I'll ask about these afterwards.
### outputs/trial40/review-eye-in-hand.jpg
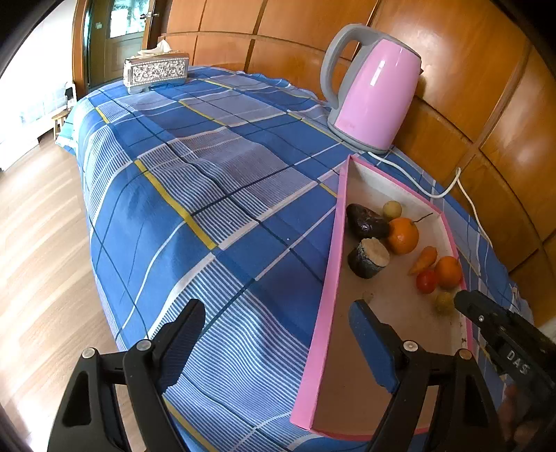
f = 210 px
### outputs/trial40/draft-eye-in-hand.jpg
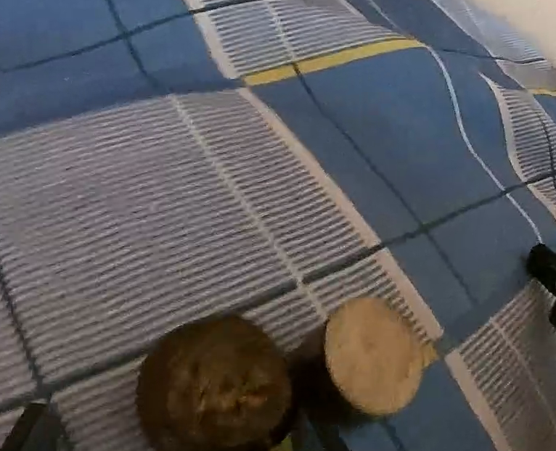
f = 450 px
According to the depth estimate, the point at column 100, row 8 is 0.205 metres from the camera.
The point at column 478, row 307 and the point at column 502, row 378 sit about 0.034 metres from each other.
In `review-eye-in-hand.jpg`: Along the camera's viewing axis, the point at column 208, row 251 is 0.165 metres out.
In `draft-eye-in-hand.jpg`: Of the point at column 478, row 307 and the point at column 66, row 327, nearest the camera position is the point at column 66, row 327.
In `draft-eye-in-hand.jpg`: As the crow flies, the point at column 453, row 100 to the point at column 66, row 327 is 0.258 metres.
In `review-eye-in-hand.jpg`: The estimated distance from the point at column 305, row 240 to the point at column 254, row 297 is 0.073 metres.
